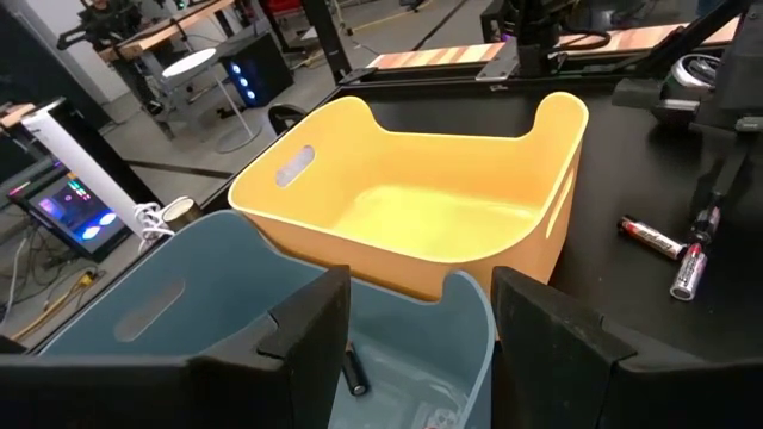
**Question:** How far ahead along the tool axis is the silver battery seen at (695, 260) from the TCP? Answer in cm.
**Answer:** around 15.7cm

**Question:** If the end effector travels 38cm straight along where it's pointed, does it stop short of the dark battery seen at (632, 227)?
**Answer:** no

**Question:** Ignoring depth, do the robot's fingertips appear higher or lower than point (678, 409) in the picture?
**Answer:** higher

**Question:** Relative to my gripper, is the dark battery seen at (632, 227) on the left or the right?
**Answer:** right

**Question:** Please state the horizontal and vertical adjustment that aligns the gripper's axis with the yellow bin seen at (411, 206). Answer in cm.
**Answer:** 1.9cm right, 8.1cm down

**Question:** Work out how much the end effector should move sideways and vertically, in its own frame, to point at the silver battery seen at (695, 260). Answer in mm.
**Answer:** 217mm right, 69mm down

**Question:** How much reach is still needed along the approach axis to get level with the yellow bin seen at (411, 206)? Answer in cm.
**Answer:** around 31.8cm

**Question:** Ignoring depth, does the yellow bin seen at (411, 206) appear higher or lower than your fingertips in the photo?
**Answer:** higher

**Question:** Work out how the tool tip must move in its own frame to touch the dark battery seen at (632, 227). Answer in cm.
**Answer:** 19.4cm right, 6.0cm down, 20.0cm forward

